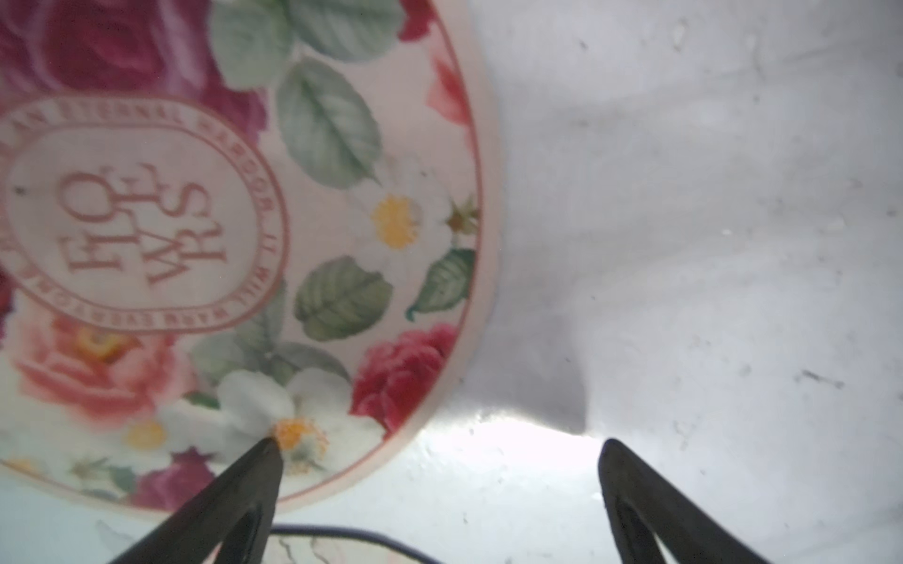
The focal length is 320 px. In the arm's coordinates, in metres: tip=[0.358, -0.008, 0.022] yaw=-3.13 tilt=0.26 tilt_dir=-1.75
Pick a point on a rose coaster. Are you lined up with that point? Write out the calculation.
Rose coaster: at (252, 167)
Where the gripper would land: (446, 447)
Gap right in the picture ≈ -0.047 m
Gap up in the picture ≈ 0.078 m
Picture right, in the arm's axes = (cos(yaw), sin(yaw)) = (cos(-3.13), sin(-3.13)) = (-1.000, -0.012)
Picture up, in the arm's axes = (-sin(yaw), cos(yaw)) = (0.012, -1.000)
Move = gap right · picture right + gap up · picture up = -0.047 · (-1.000, -0.012) + 0.078 · (0.012, -1.000) = (0.048, -0.077) m
Target = tip + move = (0.358, -0.008) + (0.048, -0.077) = (0.406, -0.085) m
Length of the move = √(0.048² + (-0.077)²) = 0.091 m
Lined up (within 0.02 m)? 0.091 ≥ 0.02, so no
